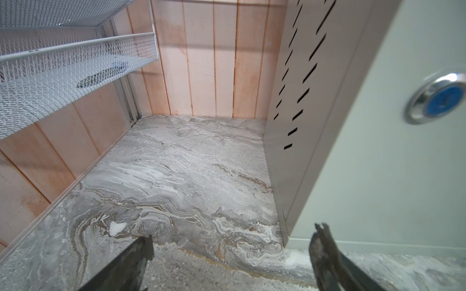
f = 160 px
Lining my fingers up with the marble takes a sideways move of 77 mm left.
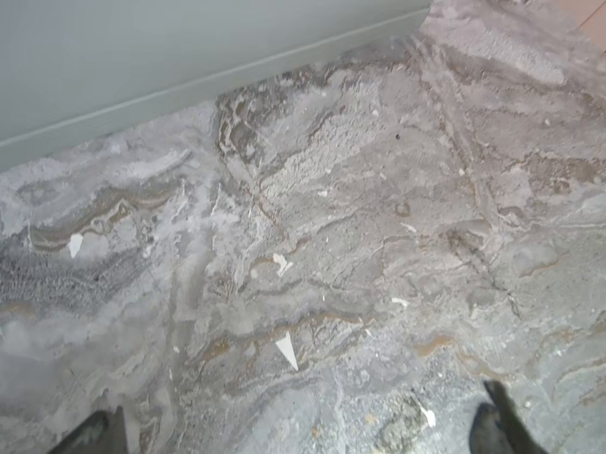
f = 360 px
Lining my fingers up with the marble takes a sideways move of 123 mm right.
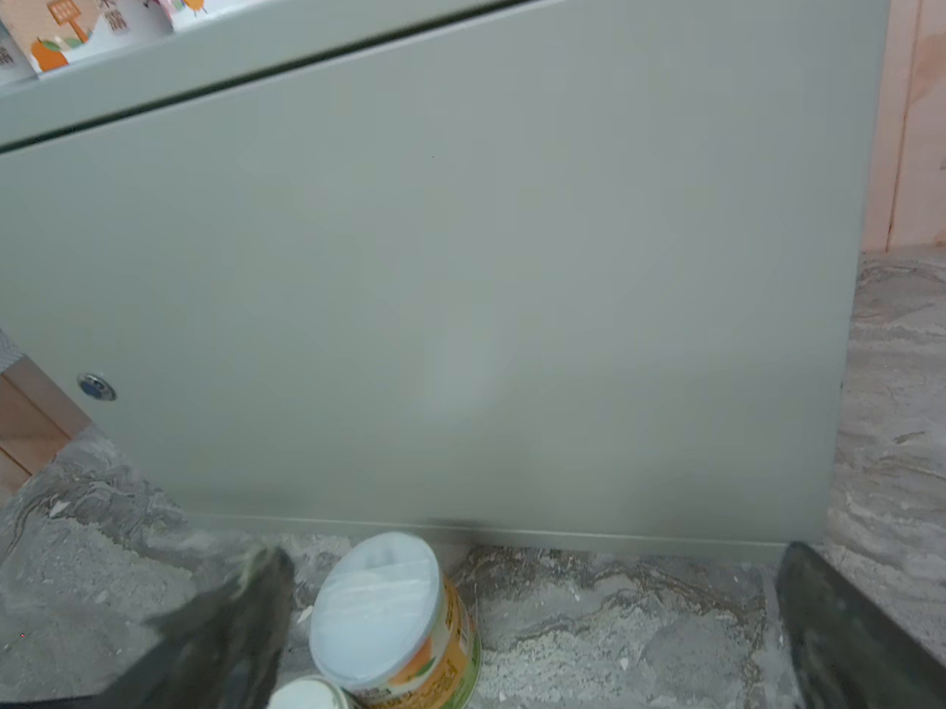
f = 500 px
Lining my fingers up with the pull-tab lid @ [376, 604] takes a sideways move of 83 mm left.
